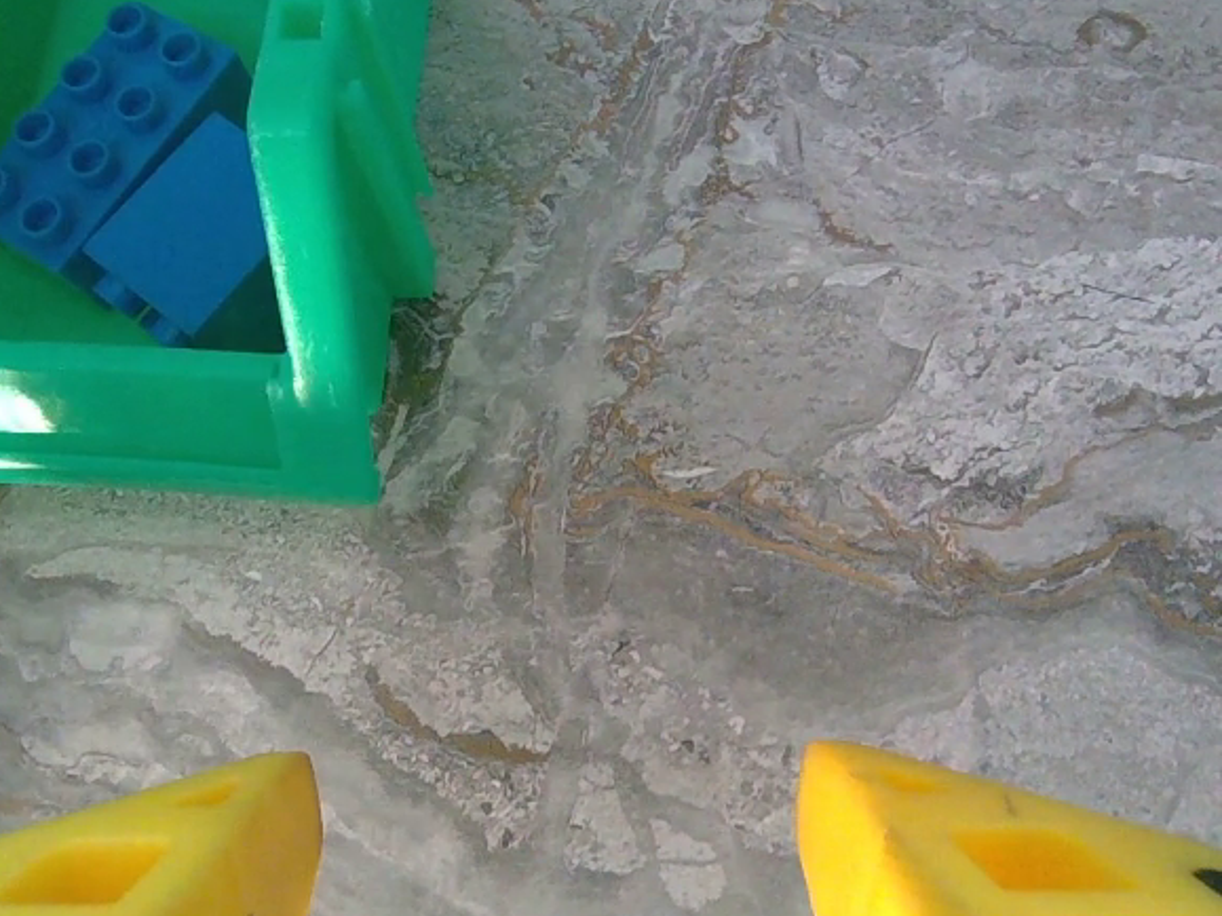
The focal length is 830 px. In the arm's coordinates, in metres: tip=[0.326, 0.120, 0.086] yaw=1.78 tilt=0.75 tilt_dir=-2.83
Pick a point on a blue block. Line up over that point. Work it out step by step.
Blue block: pixel (127, 100)
Going straight down, the gripper lands at: (595, 766)
Gap right in the image ≈ -0.096 m
Gap up in the image ≈ 0.141 m
Image right, in the arm's axes = (cos(yaw), sin(yaw)) = (cos(1.78), sin(1.78)) = (-0.208, 0.978)
Image up, in the arm's axes = (-sin(yaw), cos(yaw)) = (-0.978, -0.208)
Move = gap right × image right + gap up × image up = -0.096 × (-0.208, 0.978) + 0.141 × (-0.978, -0.208) = (-0.118, -0.123) m
New position = tip + move = (0.326, 0.120) + (-0.118, -0.123) = (0.208, -0.003) m
Distance to move = √((-0.118)² + (-0.123)²) = 0.170 m
Lined up before the move (within 0.02 m)? 0.170 ≥ 0.02, so no
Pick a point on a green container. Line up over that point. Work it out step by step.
Green container: pixel (5, 378)
Going straight down, the gripper lands at: (595, 766)
Gap right in the image ≈ -0.096 m
Gap up in the image ≈ 0.066 m
Image right, in the arm's axes = (cos(yaw), sin(yaw)) = (cos(1.78), sin(1.78)) = (-0.208, 0.978)
Image up, in the arm's axes = (-sin(yaw), cos(yaw)) = (-0.978, -0.208)
Move = gap right × image right + gap up × image up = -0.096 × (-0.208, 0.978) + 0.066 × (-0.978, -0.208) = (-0.045, -0.108) m
New position = tip + move = (0.326, 0.120) + (-0.045, -0.108) = (0.281, 0.012) m
Distance to move = √((-0.045)² + (-0.108)²) = 0.117 m
Lined up before the move (within 0.02 m)? 0.117 ≥ 0.02, so no
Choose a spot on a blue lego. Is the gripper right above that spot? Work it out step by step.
Blue lego: pixel (178, 258)
Going straight down, the gripper lands at: (595, 766)
Gap right in the image ≈ -0.073 m
Gap up in the image ≈ 0.094 m
Image right, in the arm's axes = (cos(yaw), sin(yaw)) = (cos(1.78), sin(1.78)) = (-0.208, 0.978)
Image up, in the arm's axes = (-sin(yaw), cos(yaw)) = (-0.978, -0.208)
Move = gap right × image right + gap up × image up = -0.073 × (-0.208, 0.978) + 0.094 × (-0.978, -0.208) = (-0.077, -0.091) m
New position = tip + move = (0.326, 0.120) + (-0.077, -0.091) = (0.249, 0.029) m
Distance to move = √((-0.077)² + (-0.091)²) = 0.119 m
Lined up (within 0.02 m)? 0.119 ≥ 0.02, so no
